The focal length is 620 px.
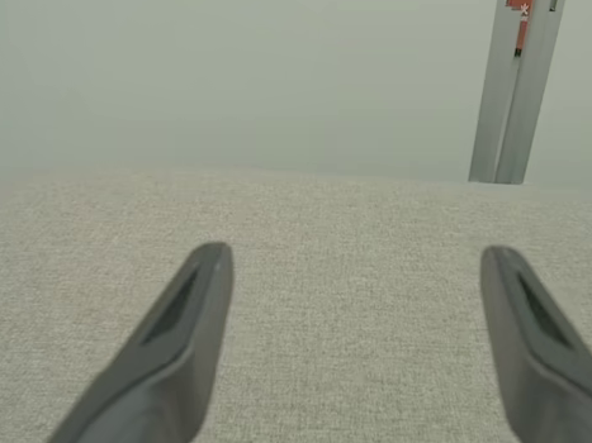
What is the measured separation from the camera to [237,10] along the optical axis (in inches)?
29.59

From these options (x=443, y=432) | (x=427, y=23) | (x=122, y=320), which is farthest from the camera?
(x=427, y=23)

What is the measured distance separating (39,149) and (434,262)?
0.65 m

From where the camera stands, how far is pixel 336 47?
76.2cm

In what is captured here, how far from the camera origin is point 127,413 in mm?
74

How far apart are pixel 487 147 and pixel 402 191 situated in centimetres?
38.4

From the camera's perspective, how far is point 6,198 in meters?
0.48

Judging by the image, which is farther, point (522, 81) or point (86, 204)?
point (522, 81)

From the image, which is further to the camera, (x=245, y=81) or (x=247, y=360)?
(x=245, y=81)

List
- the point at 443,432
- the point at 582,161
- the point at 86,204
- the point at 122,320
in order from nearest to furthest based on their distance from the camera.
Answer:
the point at 443,432 → the point at 122,320 → the point at 86,204 → the point at 582,161

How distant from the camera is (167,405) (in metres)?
0.08

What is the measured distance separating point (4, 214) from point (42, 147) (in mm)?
431

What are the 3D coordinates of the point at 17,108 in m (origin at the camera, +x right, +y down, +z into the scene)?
(-0.363, -0.148, 0.828)

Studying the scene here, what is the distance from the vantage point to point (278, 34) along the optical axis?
76.0 cm

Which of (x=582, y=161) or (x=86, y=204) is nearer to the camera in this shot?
(x=86, y=204)

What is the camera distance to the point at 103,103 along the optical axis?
817 mm

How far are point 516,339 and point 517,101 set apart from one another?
2.505 feet

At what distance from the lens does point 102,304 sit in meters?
0.34

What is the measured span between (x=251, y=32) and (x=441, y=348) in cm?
55.8

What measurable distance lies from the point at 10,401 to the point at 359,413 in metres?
0.16

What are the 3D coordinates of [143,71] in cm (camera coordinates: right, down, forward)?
(-19.0, -18.9, 79.4)

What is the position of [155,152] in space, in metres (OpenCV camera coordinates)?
(-0.185, -0.092, 0.834)

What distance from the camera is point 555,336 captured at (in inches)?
3.36
